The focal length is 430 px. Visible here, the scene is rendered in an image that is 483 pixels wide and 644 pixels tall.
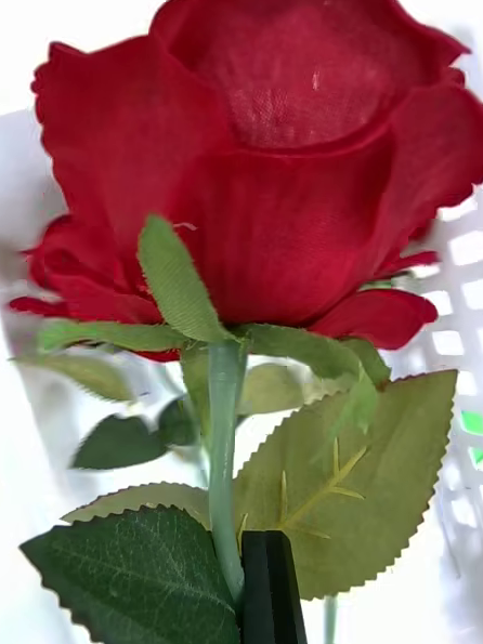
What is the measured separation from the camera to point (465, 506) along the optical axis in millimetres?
270

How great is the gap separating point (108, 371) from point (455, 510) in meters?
0.23

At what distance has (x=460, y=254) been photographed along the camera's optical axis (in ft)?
0.77

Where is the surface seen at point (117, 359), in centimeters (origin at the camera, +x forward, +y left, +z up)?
(25.1, 7.4, -2.3)

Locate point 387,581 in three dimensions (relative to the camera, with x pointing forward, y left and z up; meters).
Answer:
(0.264, -0.092, -0.164)

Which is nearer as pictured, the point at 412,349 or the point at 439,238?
the point at 439,238

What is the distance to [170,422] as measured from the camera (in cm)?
24.8

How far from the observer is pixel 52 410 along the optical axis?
0.25 meters

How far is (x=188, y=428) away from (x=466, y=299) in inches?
6.84

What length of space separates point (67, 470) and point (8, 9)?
0.950 ft

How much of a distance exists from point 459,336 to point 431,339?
1.9 cm

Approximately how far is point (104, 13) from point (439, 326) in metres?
0.29

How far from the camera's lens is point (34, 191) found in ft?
0.77

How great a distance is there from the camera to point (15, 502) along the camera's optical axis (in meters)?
0.25

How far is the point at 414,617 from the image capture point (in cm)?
26.4

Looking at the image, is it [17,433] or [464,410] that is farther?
[464,410]

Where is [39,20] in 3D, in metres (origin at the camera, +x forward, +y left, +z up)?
(0.269, 0.129, 0.192)

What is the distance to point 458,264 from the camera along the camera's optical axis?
0.24m

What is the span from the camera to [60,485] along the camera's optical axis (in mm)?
240
